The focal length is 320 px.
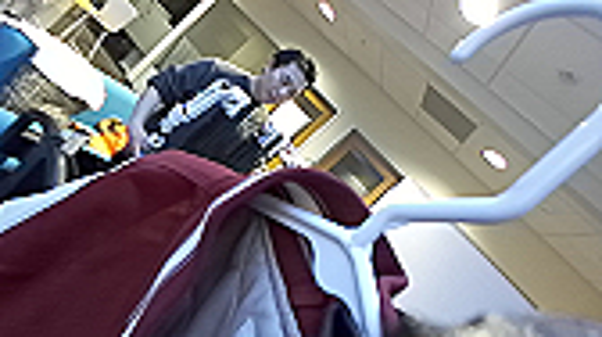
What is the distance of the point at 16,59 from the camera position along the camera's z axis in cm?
142.5
